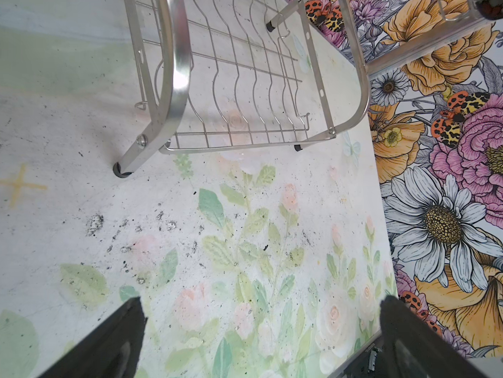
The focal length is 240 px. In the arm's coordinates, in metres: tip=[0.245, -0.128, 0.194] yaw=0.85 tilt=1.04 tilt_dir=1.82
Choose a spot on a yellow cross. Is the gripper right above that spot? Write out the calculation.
Yellow cross: pixel (15, 183)
Spot straight below the gripper: (120, 285)
Error right in the image ≈ -0.085 m
Error up in the image ≈ 0.073 m
Image right, in the arm's axes = (cos(yaw), sin(yaw)) = (cos(0.85), sin(0.85)) = (0.660, 0.751)
Image up, in the arm's axes = (-sin(yaw), cos(yaw)) = (-0.751, 0.660)
Move = error right × image right + error up × image up = -0.085 × (0.660, 0.751) + 0.073 × (-0.751, 0.660) = (-0.111, -0.016) m
New position = tip + move = (0.245, -0.128) + (-0.111, -0.016) = (0.134, -0.144) m
Distance to move = √((-0.111)² + (-0.016)²) = 0.112 m
Lined up (within 0.02 m)? 0.112 ≥ 0.02, so no
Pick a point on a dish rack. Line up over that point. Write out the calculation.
Dish rack: pixel (206, 17)
Spot straight below the gripper: (120, 285)
Error right in the image ≈ 0.058 m
Error up in the image ≈ 0.343 m
Image right, in the arm's axes = (cos(yaw), sin(yaw)) = (cos(0.85), sin(0.85)) = (0.660, 0.751)
Image up, in the arm's axes = (-sin(yaw), cos(yaw)) = (-0.751, 0.660)
Move = error right × image right + error up × image up = 0.058 × (0.660, 0.751) + 0.343 × (-0.751, 0.660) = (-0.219, 0.270) m
New position = tip + move = (0.245, -0.128) + (-0.219, 0.270) = (0.026, 0.142) m
Distance to move = √((-0.219)² + 0.270²) = 0.348 m
Lined up before the move (within 0.02 m)? 0.348 ≥ 0.02, so no
